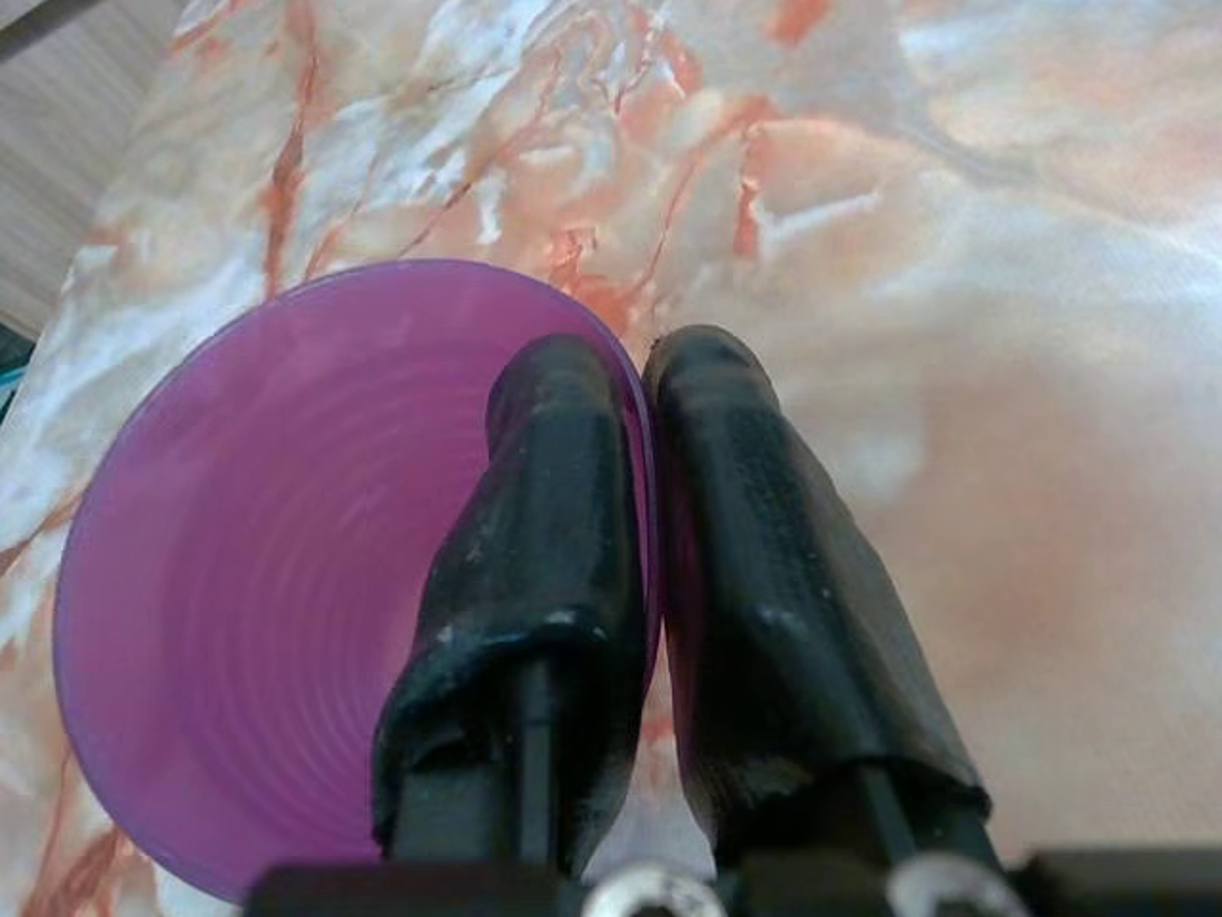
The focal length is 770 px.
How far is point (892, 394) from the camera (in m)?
0.161
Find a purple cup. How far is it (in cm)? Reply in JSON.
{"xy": [270, 507], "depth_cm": 11.8}
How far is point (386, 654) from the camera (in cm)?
13.3
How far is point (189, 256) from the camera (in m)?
0.327
